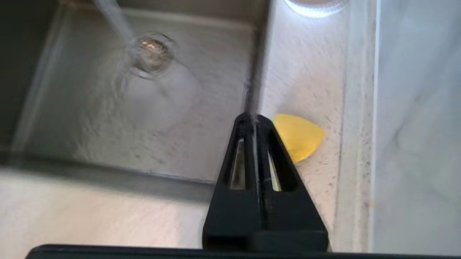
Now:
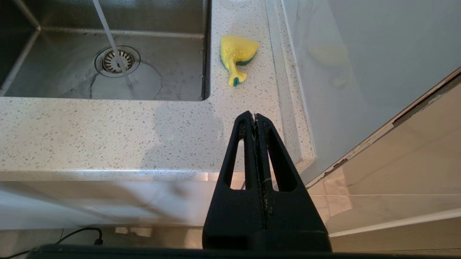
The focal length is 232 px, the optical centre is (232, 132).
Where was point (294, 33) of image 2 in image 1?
[382, 154]
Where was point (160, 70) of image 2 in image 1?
[197, 75]
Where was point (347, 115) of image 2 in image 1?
out of view
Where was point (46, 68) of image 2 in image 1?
[75, 59]
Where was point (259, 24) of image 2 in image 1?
[332, 85]
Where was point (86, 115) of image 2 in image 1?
[103, 216]
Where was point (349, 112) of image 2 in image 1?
out of view
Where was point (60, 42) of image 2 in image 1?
[88, 24]
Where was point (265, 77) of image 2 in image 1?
[322, 183]
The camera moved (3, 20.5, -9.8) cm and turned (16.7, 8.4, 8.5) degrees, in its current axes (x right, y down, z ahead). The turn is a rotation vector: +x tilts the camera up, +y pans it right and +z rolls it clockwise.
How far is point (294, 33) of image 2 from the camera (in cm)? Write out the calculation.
Same point in image 1: (382, 154)
Lens distortion: small
Without the rotation = (382, 154) rotated by (-16.7, -8.4, -8.5) degrees = (351, 201)
Parallax in y = 201 - 33 = 168 px
Pixels from centre = 201 - 132 = 69 px
Depth = (focal length · move down - pixels from centre · move ahead) / parallax = (232 · 20.5 - 69 · (-9.8)) / 168 = (4756 - (-676.2)) / 168 = 5432.2 / 168 = 32.3 cm
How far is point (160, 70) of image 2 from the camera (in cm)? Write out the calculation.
Same point in image 1: (197, 75)
Lens distortion: small
Without the rotation = (197, 75) rotated by (-16.7, -8.4, -8.5) degrees = (159, 151)
Parallax in y = 151 - 70 = 81 px
Pixels from centre = 151 - 132 = 19 px
Depth = (focal length · move down - pixels from centre · move ahead) / parallax = (232 · 20.5 - 19 · (-9.8)) / 81 = (4756 - (-186.2)) / 81 = 4942.2 / 81 = 61.0 cm
